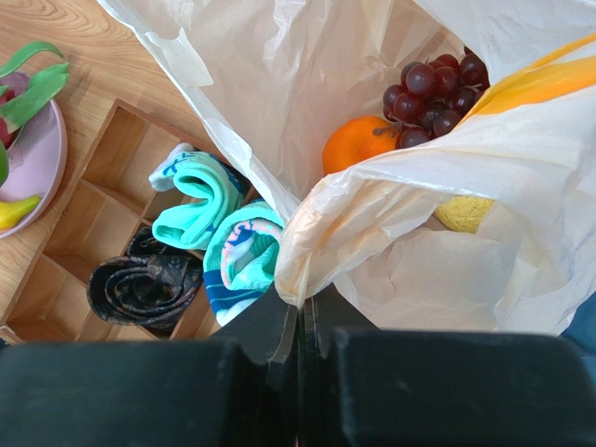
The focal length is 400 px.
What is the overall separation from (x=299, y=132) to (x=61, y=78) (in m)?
0.311

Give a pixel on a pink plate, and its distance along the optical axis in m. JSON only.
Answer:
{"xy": [41, 163], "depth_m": 0.458}

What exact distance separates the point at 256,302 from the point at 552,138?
0.119 m

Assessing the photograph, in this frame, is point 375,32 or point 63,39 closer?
point 375,32

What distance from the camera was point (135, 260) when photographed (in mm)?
345

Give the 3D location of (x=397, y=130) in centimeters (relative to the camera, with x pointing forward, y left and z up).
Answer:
(30.0, -7.5, 7.0)

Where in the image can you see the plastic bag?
(508, 214)

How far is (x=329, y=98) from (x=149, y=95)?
0.753 feet

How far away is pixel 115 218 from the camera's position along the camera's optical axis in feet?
1.412

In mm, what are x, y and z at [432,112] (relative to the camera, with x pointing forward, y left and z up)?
(277, -94, 77)

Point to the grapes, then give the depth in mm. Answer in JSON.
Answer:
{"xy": [433, 93], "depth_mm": 270}

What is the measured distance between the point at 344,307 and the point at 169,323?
28.5 cm

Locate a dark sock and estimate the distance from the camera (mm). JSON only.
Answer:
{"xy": [144, 284], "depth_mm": 360}

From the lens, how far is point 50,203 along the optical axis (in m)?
0.453

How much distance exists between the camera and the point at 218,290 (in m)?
0.314

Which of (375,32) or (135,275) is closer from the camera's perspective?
(375,32)

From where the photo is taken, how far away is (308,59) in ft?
0.924

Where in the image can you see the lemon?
(462, 212)

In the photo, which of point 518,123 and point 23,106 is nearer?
point 518,123

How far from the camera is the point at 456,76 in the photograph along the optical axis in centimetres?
27.1

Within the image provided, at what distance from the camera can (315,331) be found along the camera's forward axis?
82 mm

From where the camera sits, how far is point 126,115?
40.3 centimetres
